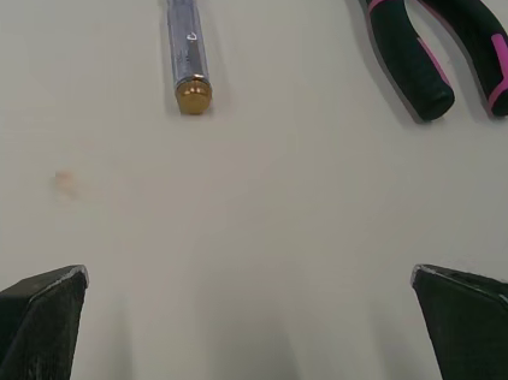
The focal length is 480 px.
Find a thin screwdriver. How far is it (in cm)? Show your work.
Pixel: (184, 31)
Edge pixels: (168, 33), (201, 27)
Size in pixels = √((201 - 168)² + (33 - 27)²) = 34 px
True size ≈ 1.4 cm
Distance = focal length × true size / size in pixels = 480 × 1.4 / 34 = 19.8 cm
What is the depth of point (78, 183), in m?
0.167
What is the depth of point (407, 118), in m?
0.189
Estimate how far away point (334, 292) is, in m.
0.151
